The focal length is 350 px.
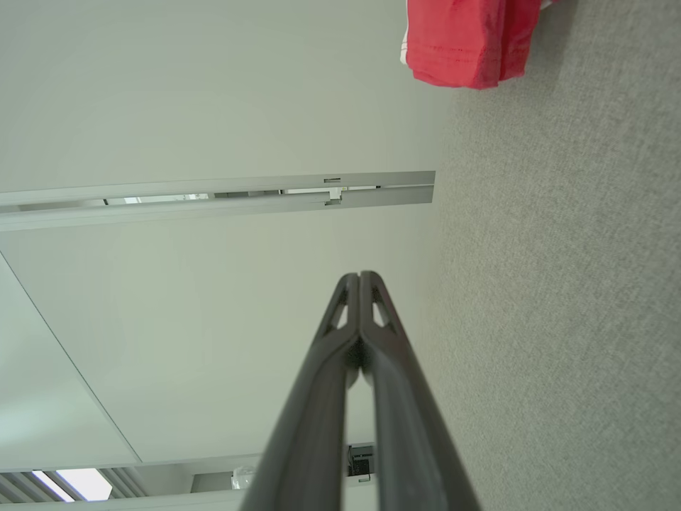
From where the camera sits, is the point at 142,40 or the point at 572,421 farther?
the point at 142,40

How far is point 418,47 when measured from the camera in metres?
0.24

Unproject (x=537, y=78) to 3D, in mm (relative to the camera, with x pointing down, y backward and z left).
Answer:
(-103, -198, -115)

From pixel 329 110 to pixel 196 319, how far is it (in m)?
0.65

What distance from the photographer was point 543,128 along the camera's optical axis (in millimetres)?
196

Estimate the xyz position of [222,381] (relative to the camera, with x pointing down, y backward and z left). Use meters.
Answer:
(0.395, -1.098, 0.369)

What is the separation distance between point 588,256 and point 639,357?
50 mm

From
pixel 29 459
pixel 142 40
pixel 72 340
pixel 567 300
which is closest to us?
pixel 567 300

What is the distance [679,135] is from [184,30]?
70.3cm

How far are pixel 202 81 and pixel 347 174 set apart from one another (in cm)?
32.5

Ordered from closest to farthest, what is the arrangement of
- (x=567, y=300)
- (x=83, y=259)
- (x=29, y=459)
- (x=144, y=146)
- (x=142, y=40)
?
(x=567, y=300) < (x=142, y=40) < (x=144, y=146) < (x=83, y=259) < (x=29, y=459)

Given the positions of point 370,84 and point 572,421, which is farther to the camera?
point 370,84

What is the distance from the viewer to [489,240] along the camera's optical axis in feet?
0.87

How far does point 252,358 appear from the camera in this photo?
1046 millimetres

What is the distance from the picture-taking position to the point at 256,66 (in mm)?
627

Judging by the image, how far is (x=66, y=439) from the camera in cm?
120.1

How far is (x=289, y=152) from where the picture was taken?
2.347 ft

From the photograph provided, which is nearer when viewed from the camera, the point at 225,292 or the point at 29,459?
the point at 225,292

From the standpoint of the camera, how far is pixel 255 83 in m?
0.64

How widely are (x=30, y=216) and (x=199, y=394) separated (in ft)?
2.27

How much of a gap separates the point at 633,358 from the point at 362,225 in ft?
2.25

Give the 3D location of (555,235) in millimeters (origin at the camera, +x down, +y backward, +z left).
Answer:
(-11, -190, -119)

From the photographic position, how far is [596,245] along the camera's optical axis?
16.2cm
